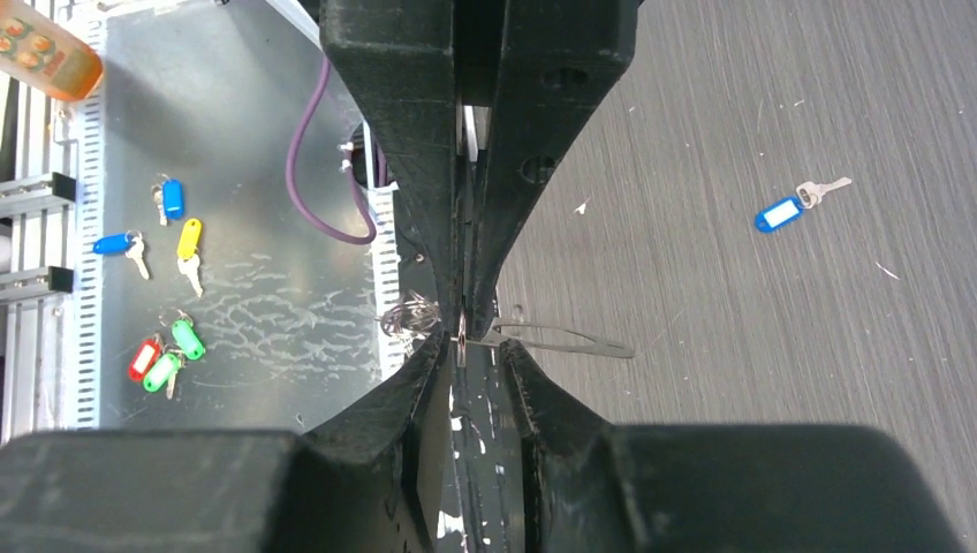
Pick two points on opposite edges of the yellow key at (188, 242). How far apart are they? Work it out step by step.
Real size ≈ 4.9 cm
Edge pixels: (184, 259), (194, 218)
Size in the image = √((194 − 184)² + (259 − 218)²) = 42 px
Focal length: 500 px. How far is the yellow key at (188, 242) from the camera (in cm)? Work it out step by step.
Distance from the camera = focal length × real size / size in the image = 500 × 4.9 / 42 = 58.3 cm
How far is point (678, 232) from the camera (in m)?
0.50
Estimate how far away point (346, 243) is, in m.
0.55
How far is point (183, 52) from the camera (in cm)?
62.0
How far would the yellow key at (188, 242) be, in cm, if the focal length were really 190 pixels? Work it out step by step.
Distance from the camera = focal length × real size / size in the image = 190 × 4.9 / 42 = 22.2 cm
